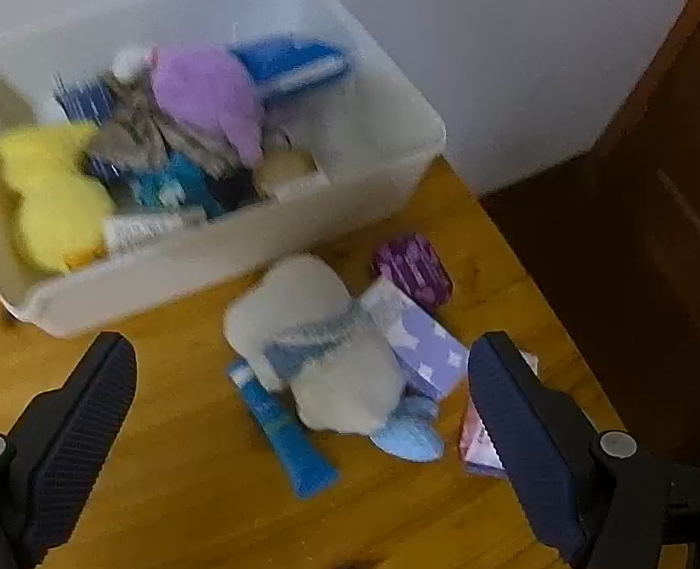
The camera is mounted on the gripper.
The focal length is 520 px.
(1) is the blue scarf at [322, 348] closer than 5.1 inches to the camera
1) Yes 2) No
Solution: 2
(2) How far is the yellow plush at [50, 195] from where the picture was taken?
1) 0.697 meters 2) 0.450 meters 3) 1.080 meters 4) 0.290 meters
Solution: 4
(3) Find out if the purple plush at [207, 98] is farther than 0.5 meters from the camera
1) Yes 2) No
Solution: 2
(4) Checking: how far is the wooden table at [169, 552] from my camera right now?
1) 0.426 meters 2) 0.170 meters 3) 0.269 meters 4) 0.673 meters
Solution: 3
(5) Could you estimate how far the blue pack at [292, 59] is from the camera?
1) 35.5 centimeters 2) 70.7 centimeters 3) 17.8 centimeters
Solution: 1
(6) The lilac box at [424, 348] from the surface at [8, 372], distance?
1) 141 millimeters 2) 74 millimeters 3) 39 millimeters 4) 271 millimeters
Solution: 4
